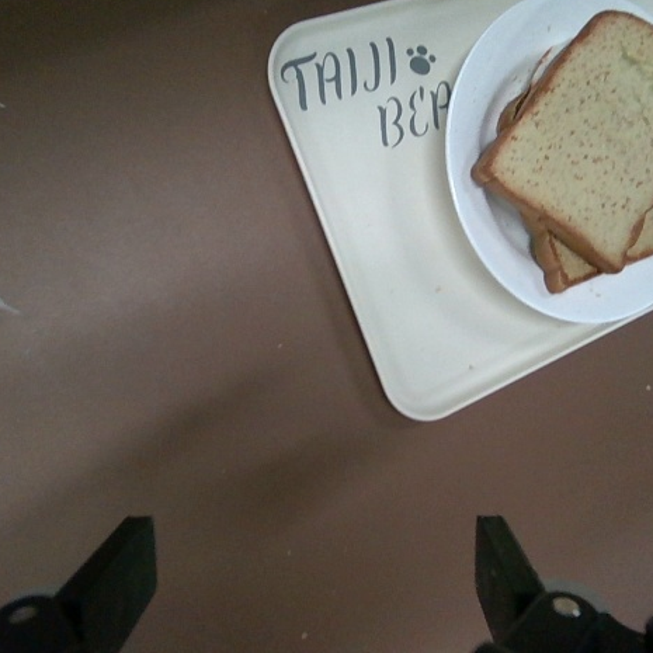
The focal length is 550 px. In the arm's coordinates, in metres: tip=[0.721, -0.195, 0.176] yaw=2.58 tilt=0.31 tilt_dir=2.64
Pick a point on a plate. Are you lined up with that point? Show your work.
Plate: pixel (535, 27)
Going straight down, the gripper lands at: (246, 403)
Gap right in the image ~ 0.197 m
Gap up in the image ~ 0.243 m
Image right, in the arm's axes = (cos(yaw), sin(yaw)) = (cos(2.58), sin(2.58)) = (-0.846, 0.533)
Image up, in the arm's axes = (-sin(yaw), cos(yaw)) = (-0.533, -0.846)
Move = gap right * image right + gap up * image up = 0.197 * (-0.846, 0.533) + 0.243 * (-0.533, -0.846) = (-0.296, -0.101) m
Goal = tip + move = (0.721, -0.195) + (-0.296, -0.101) = (0.425, -0.296) m
Distance to move = sqrt((-0.296)**2 + (-0.101)**2) = 0.313 m
Lined up (within 0.02 m)? 0.313 >= 0.02, so no
